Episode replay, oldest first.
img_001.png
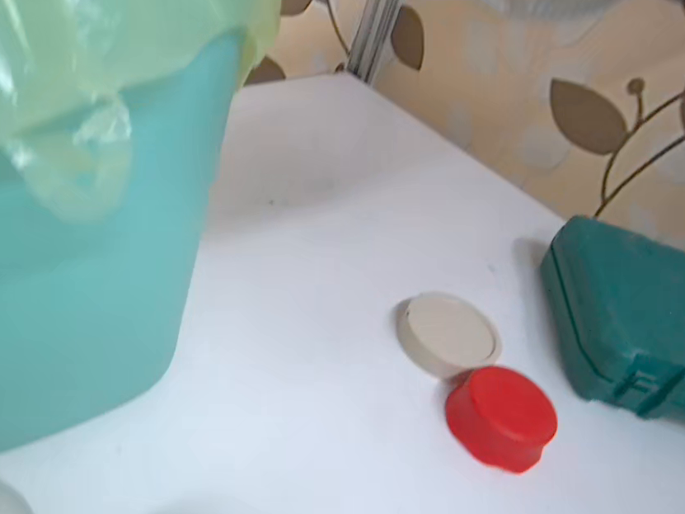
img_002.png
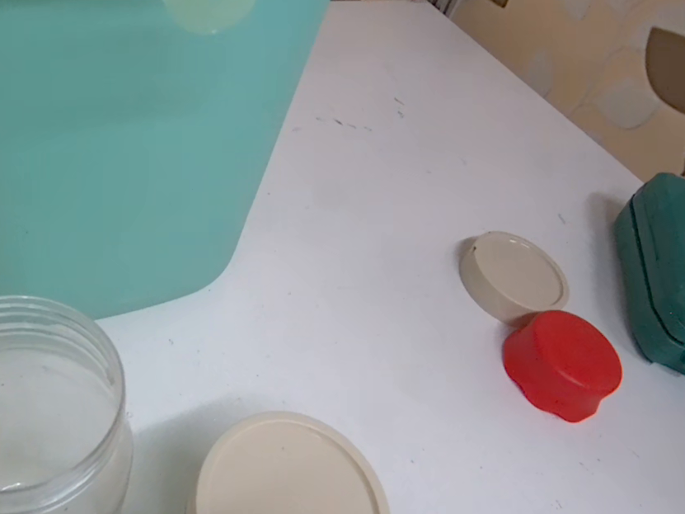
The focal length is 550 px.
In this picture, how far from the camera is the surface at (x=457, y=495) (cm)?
32.3 cm
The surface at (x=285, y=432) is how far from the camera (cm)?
22.2 cm
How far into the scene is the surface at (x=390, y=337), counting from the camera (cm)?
38.9 cm
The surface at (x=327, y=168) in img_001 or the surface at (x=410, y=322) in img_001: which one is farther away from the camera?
the surface at (x=327, y=168) in img_001
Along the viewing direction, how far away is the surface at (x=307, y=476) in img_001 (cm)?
34.0 cm
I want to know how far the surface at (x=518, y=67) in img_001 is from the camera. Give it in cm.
79.6 cm
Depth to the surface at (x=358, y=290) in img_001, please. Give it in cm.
49.6 cm
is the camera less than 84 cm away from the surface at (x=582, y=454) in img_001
yes
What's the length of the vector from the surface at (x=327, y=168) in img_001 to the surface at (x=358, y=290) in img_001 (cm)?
19.2 cm
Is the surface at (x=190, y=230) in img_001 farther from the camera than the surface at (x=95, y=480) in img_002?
yes
